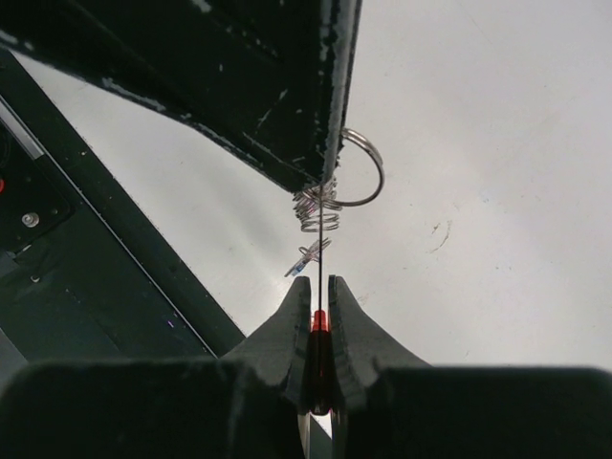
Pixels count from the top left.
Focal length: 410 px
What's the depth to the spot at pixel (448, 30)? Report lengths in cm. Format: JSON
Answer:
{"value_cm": 49.0}
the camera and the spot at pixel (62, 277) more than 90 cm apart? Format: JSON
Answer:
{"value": false}
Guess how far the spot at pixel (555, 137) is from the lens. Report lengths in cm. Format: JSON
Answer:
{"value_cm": 49.0}
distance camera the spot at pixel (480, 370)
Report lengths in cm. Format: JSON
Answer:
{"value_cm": 3.2}
